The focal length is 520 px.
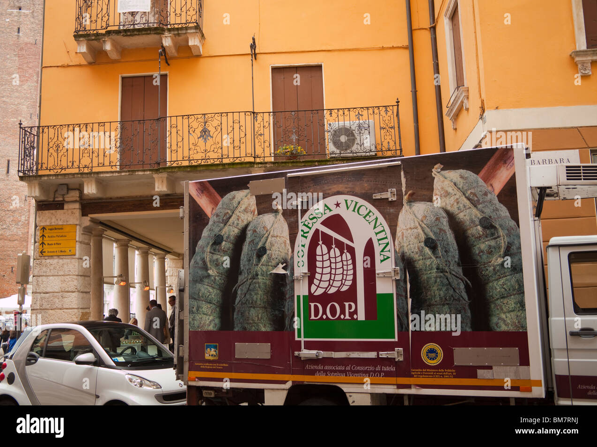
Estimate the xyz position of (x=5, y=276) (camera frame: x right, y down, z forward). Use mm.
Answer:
(-23571, 4281, 42228)

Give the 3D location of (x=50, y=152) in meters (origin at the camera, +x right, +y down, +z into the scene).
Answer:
(-6.55, -1.87, 13.84)

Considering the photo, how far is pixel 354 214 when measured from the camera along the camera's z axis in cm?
543

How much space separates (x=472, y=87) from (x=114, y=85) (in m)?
9.47

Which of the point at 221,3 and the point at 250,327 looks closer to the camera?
the point at 250,327

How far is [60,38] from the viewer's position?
1449 cm

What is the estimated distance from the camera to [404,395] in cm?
513

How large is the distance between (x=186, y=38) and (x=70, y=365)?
958cm

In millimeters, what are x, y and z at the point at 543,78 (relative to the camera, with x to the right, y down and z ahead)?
(4194, -2482, 9002)

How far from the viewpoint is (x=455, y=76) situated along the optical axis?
38.3 ft

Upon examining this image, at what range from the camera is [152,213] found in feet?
45.4

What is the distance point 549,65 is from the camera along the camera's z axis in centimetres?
901

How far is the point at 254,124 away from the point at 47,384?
27.0ft

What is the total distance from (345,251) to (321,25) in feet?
33.7

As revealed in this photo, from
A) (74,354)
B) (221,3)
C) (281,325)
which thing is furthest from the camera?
(221,3)

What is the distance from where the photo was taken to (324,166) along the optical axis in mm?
5555

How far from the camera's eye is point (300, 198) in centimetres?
570

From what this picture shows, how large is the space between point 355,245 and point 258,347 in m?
1.50

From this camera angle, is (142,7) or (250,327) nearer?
(250,327)

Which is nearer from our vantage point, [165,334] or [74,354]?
[74,354]

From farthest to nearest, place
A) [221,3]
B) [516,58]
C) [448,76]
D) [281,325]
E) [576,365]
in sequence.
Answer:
1. [221,3]
2. [448,76]
3. [516,58]
4. [281,325]
5. [576,365]

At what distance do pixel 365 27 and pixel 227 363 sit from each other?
10.9m

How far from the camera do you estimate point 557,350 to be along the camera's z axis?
474cm
